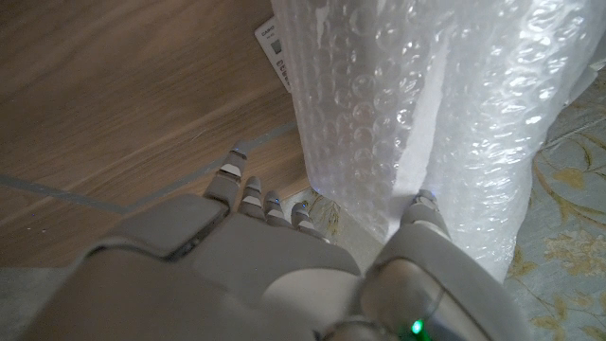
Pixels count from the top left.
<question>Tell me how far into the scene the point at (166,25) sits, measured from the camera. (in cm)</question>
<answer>Depth: 18.1 cm.</answer>
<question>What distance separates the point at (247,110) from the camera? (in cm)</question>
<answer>28.7 cm from the camera.</answer>
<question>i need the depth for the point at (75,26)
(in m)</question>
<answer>Approximately 0.162 m.</answer>
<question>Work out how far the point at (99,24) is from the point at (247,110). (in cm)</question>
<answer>I get 14.9 cm.</answer>
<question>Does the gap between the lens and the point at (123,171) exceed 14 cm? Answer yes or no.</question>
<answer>yes</answer>
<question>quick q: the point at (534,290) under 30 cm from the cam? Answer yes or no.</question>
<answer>no</answer>
